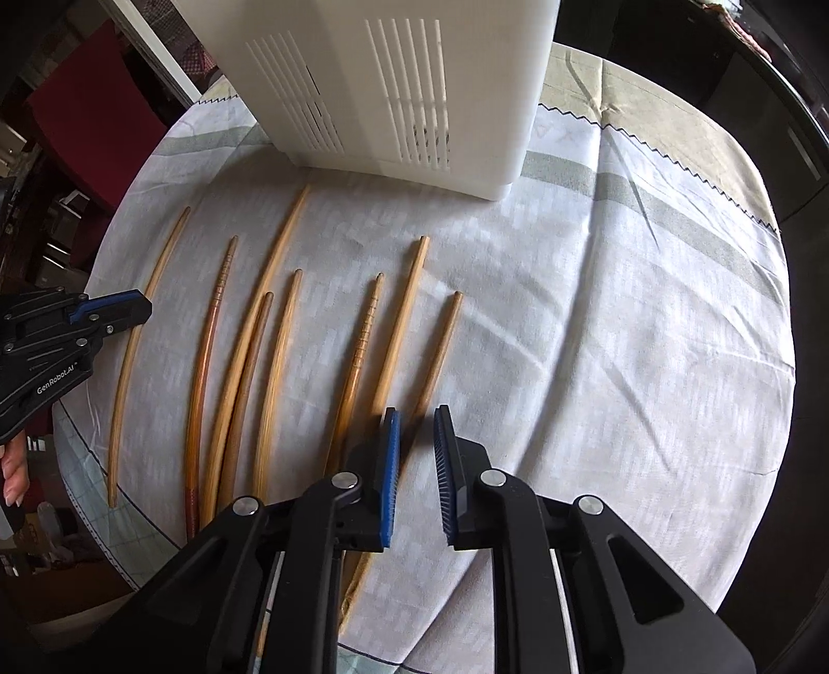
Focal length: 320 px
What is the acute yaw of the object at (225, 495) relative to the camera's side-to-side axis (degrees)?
74°
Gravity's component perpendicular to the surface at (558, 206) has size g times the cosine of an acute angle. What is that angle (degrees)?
0°
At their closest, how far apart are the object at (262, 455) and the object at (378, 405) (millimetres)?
44 mm
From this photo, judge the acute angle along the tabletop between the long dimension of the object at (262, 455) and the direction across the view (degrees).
79°
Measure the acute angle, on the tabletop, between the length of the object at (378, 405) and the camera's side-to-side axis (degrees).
75°
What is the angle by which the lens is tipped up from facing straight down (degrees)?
13°
